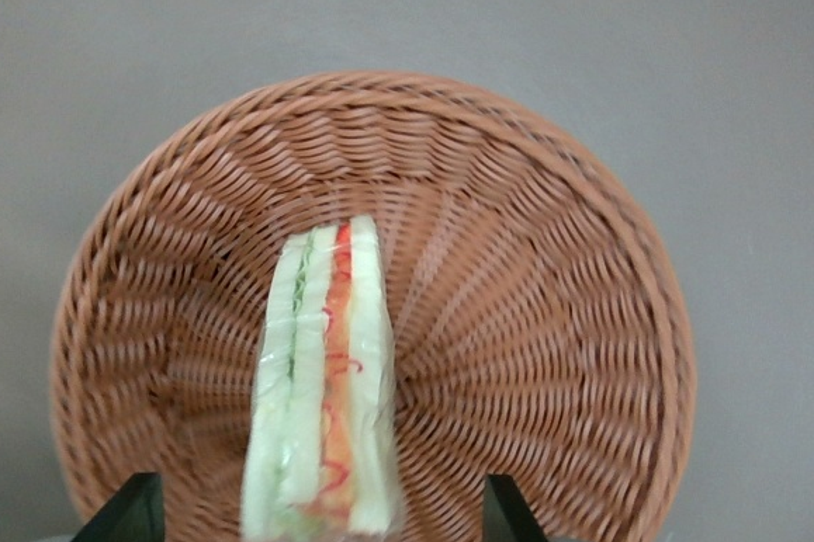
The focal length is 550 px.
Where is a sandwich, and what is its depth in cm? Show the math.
Position in the image: (324, 400)
Endpoints: (252, 402), (394, 395)
Size in the image = √((394 − 252)² + (402 − 395)²) = 142 px
Physical size ≈ 5.5 cm
Depth = focal length × physical size ÷ size in the image = 550 × 5.5 ÷ 142 = 21.3 cm
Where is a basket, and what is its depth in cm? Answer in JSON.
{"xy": [547, 316], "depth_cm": 28.2}
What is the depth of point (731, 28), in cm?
26.7
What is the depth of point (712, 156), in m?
0.28
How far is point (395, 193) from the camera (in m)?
0.28
